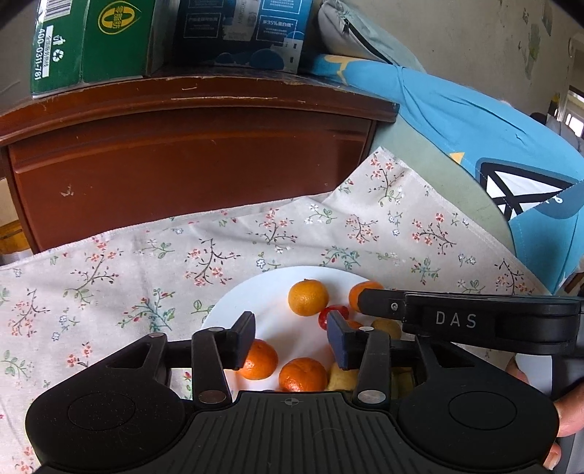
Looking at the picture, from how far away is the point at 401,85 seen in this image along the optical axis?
0.989 ft

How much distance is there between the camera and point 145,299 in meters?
0.214

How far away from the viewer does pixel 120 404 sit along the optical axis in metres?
0.050

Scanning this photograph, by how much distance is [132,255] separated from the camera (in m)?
0.238

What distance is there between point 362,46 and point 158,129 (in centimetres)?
33.9

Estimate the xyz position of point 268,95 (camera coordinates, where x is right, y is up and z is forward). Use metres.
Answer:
(-0.023, 0.150, 0.229)

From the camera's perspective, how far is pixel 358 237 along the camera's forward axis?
342mm

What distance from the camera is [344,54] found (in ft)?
1.311

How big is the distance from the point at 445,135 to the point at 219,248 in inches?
11.44

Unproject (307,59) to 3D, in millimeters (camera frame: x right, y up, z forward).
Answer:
(29, 374, 434)

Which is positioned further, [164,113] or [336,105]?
[336,105]

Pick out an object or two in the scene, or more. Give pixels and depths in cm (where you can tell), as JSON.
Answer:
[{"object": "green milk carton", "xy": [84, 43]}, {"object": "white plate", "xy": [233, 302], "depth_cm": 21.6}, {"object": "floral cloth", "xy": [109, 276], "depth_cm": 21.9}, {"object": "dark blue box", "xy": [237, 32], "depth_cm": 34.9}, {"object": "red cherry tomato", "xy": [323, 317]}, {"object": "brown wooden cabinet", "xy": [182, 153], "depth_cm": 24.2}]

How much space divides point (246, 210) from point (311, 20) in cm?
37.7

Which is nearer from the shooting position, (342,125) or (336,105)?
(336,105)

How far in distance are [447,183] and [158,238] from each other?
33.4cm

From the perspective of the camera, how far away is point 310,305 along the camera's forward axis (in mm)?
220

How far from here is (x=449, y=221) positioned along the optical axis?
277mm

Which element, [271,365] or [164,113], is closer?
[271,365]
